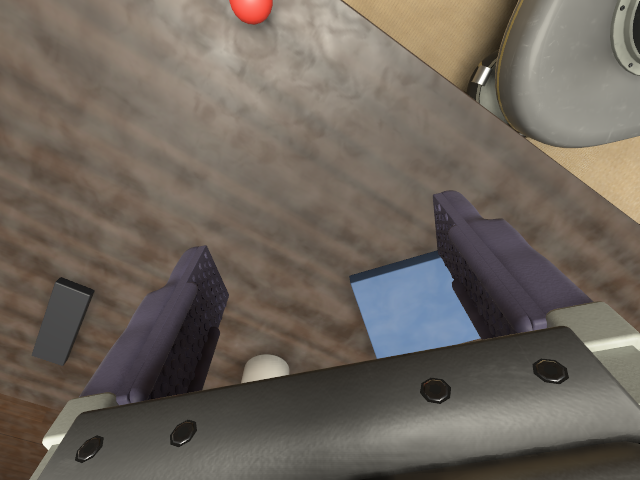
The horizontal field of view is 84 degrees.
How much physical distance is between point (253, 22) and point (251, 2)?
0.02 m

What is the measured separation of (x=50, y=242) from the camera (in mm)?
501

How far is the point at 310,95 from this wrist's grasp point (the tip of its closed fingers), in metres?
0.32

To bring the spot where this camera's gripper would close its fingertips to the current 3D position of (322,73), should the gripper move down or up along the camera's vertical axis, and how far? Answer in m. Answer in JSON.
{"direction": "up", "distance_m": 0.195}

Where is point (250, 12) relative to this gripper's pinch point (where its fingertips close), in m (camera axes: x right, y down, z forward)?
(-0.070, -0.227, 0.198)

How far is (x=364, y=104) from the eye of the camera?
0.43 m

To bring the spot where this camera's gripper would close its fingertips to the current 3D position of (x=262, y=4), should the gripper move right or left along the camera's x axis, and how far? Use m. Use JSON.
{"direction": "left", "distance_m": 0.058}

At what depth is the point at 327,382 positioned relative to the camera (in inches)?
2.50

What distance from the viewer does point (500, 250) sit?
0.10 m

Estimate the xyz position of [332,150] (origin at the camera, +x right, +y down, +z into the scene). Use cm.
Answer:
(1.6, -11.4, 45.3)

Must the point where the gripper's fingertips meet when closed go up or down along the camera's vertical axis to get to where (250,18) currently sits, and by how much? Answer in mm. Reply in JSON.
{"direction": "up", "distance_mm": 226}

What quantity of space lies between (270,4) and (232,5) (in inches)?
1.47

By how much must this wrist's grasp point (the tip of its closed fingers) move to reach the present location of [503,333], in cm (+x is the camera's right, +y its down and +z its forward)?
(4.8, 2.2, -5.7)

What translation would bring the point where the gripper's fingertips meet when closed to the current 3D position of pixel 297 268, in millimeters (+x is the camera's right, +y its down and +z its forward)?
(-35, 39, 383)

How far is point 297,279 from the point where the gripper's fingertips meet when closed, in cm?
39.9

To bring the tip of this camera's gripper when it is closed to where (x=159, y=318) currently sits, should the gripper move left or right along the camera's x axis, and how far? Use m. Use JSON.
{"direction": "left", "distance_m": 0.052}

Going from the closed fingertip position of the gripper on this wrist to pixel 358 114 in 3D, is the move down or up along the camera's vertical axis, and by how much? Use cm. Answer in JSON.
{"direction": "up", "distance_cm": 15.6}

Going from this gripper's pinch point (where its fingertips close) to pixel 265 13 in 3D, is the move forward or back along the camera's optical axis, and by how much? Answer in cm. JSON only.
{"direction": "forward", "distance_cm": 20.5}

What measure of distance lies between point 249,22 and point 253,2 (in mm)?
22

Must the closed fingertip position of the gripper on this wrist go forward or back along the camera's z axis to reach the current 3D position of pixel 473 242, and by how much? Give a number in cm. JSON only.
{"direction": "back", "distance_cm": 4.6}
